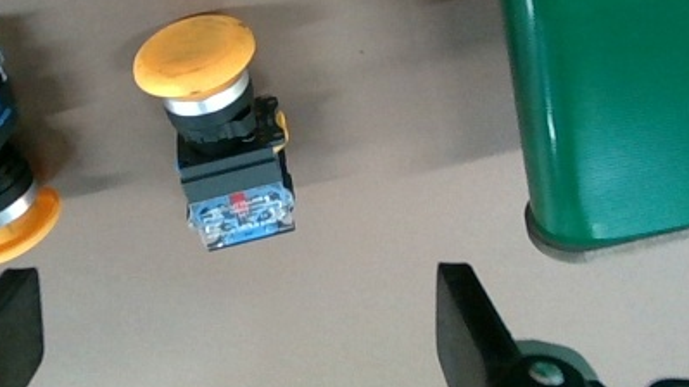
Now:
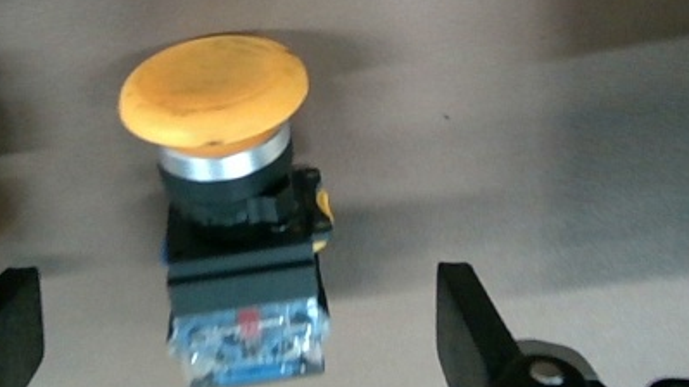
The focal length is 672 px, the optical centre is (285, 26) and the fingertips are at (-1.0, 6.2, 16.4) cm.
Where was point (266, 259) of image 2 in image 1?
[243, 160]
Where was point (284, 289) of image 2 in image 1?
[258, 178]
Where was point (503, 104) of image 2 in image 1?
[400, 40]
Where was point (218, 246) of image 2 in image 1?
[210, 155]
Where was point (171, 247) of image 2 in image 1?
[180, 159]
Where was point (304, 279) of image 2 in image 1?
[271, 170]
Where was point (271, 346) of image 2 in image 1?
[257, 216]
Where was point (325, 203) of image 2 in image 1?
[282, 119]
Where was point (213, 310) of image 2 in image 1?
[213, 197]
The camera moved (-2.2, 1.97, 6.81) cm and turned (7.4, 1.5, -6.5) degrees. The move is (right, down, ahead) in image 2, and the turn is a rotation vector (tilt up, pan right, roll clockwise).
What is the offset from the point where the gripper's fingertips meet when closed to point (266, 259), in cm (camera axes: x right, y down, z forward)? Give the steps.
Same point in image 1: (243, 160)
Lens distortion: small
Without the rotation = (243, 160) rotated by (-7.4, -1.5, 6.5) degrees = (203, 246)
Shift in x = 203 - 266 = -63 px
Pixels from centre = 203 - 285 = -82 px
Depth = (focal length × move right - pixels from centre × move ahead) / shift = (672 × (-2.2) - (-82) × 6.81) / (-63) = (-1478.4 - (-558.42)) / (-63) = -919.98 / (-63) = 14.6 cm
Right of the camera = (x - centre x) × depth / focal length = (266 - 285) × 14.6 / 672 = -0.4 cm
Down from the camera = (y - centre y) × depth / focal length = (259 - 26) × 14.6 / 672 = 5.1 cm
Offset = (right, down, depth) - fingertips = (-0.4, 5.1, 14.6) - (-1.0, 6.2, 16.4) = (0.6, -1.1, -1.8) cm
Between the fingers? maybe
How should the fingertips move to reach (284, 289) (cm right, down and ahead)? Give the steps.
Same point in image 1: (258, 178)
Lens distortion: small
Without the rotation = (258, 178) rotated by (-7.4, -1.5, 6.5) degrees = (216, 267)
Shift in x = 216 - 284 = -68 px
Pixels from centre = 216 - 285 = -69 px
Depth = (focal length × move right - pixels from centre × move ahead) / shift = (672 × (-2.2) - (-69) × 6.81) / (-68) = (-1478.4 - (-469.89)) / (-68) = -1008.51 / (-68) = 14.8 cm
Right of the camera = (x - centre x) × depth / focal length = (284 - 285) × 14.8 / 672 = 0.0 cm
Down from the camera = (y - centre y) × depth / focal length = (289 - 26) × 14.8 / 672 = 5.8 cm
Offset = (right, down, depth) - fingertips = (0.0, 5.8, 14.8) - (-1.0, 6.2, 16.4) = (1.0, -0.4, -1.6) cm
Between the fingers? yes
